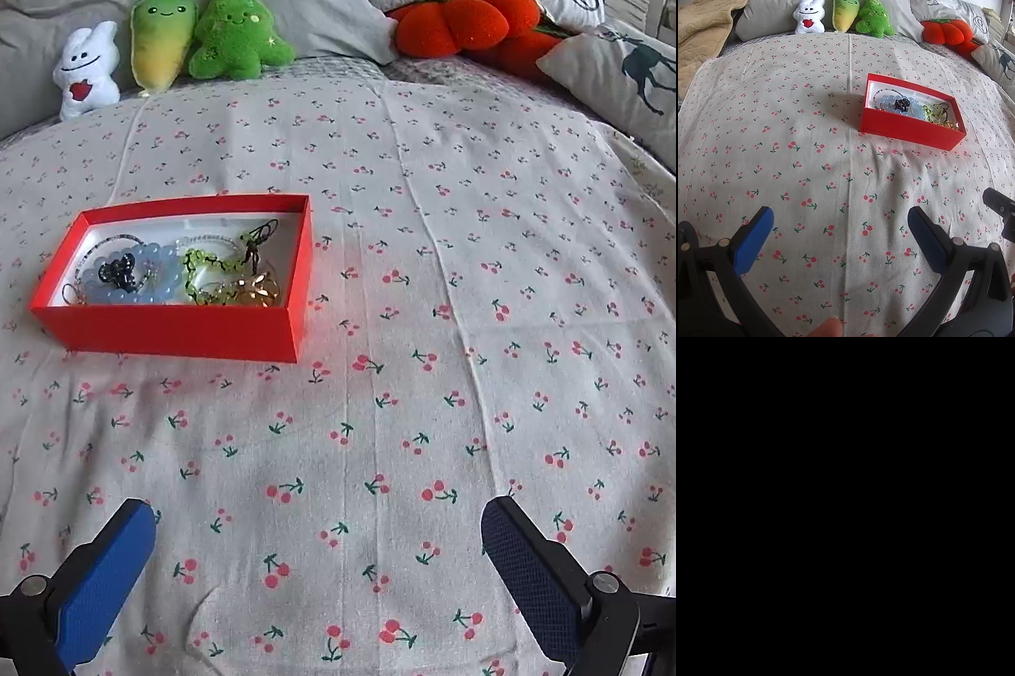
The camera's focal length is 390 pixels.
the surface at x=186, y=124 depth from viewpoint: 37.4 centimeters.
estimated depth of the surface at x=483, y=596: 15.1 centimeters.
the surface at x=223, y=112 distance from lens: 37.6 centimeters.
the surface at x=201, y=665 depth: 12.4 centimeters.
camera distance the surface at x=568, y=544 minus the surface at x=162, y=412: -4.4 centimeters.
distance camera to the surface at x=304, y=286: 24.7 centimeters.
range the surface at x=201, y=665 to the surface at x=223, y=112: 48.1 centimeters.
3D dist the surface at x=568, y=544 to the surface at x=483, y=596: 6.1 centimeters.
